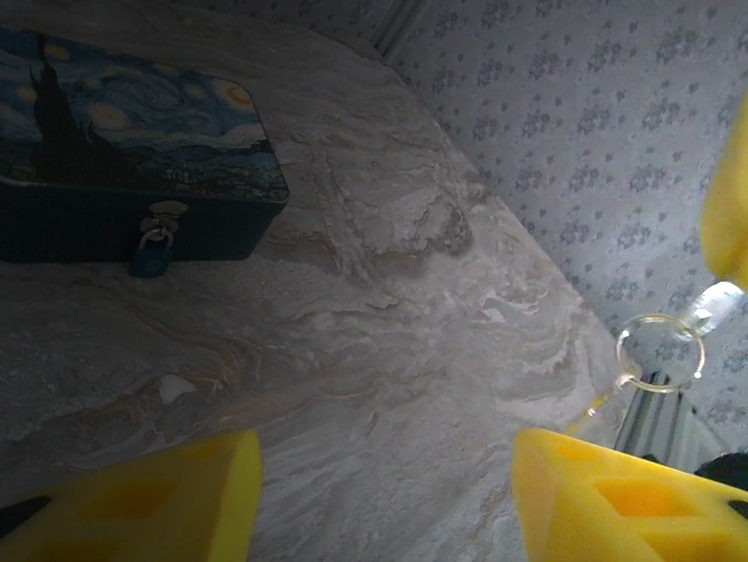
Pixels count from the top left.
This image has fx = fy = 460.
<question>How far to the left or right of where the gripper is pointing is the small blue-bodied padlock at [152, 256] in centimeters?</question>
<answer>left 15.1 centimetres</answer>
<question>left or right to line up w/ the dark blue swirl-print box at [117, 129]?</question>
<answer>left</answer>
